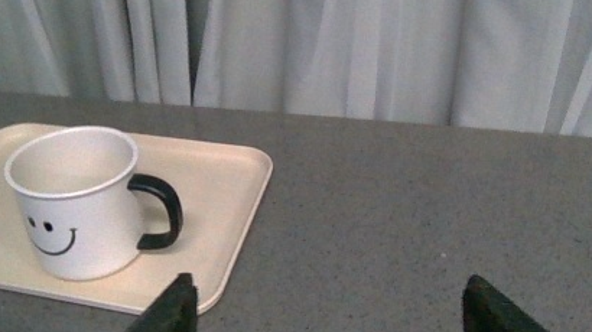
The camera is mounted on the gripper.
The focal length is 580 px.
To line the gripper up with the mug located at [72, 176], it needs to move 18.3 centimetres to the left.
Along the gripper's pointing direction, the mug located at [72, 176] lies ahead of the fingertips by 32.8 centimetres.
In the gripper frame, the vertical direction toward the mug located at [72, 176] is down.
